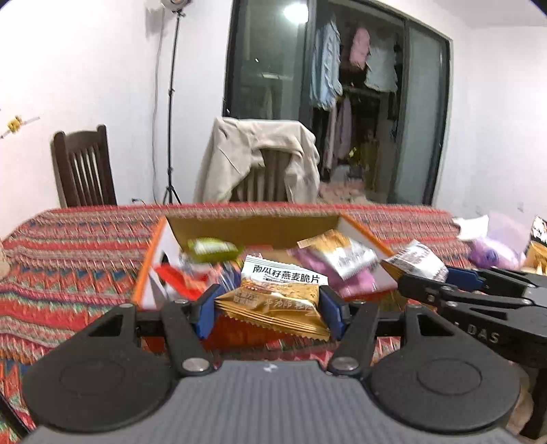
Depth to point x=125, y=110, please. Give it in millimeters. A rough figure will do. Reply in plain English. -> Roughly 1141 mm.
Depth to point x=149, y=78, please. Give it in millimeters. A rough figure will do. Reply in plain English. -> Roughly 1339 mm.
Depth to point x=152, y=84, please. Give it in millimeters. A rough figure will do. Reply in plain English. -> Roughly 1391 mm.
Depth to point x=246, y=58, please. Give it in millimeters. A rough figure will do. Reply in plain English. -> Roughly 1712 mm.
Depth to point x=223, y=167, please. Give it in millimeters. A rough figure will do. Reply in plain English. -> Roughly 1130 mm.
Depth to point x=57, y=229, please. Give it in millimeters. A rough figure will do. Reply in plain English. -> Roughly 455 mm.
